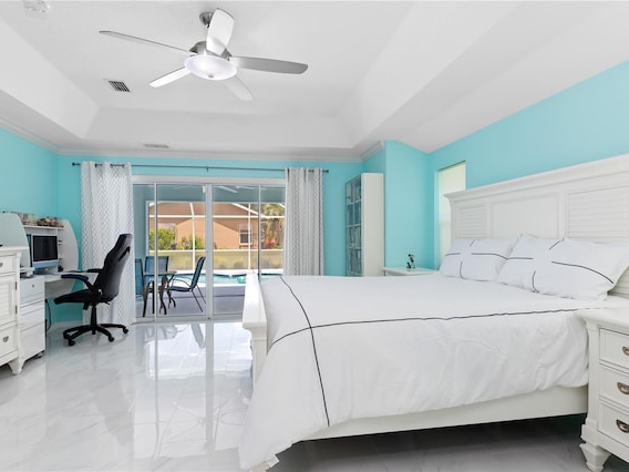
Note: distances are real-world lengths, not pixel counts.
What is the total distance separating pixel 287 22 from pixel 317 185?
2654 millimetres

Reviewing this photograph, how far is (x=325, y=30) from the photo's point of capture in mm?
2801

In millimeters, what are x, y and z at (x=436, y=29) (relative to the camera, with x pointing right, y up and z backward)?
(812, 1372, -2481)

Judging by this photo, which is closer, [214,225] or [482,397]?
[482,397]

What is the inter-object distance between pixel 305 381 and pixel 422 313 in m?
0.65

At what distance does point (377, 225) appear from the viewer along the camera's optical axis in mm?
4463

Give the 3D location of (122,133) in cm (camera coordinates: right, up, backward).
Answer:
(-226, 121, -438)

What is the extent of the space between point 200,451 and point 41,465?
740 mm

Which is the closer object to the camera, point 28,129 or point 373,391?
point 373,391

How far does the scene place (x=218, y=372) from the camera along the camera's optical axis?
2986 mm

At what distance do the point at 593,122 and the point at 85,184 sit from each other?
206 inches

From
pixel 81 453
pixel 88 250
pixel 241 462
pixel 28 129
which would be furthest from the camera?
pixel 88 250

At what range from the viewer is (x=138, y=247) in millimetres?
5055

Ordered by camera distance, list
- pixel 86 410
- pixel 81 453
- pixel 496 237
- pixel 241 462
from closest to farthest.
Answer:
1. pixel 241 462
2. pixel 81 453
3. pixel 86 410
4. pixel 496 237

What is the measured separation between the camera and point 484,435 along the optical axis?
2040mm

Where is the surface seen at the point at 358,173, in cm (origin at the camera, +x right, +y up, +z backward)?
(64, 91, -544)

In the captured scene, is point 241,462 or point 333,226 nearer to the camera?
point 241,462

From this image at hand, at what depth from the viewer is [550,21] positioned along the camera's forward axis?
203cm

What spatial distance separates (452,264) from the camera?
3246 mm

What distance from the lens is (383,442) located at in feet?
6.55

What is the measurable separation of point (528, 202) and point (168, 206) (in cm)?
432

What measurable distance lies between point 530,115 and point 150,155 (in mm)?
4391

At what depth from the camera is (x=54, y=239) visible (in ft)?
14.1
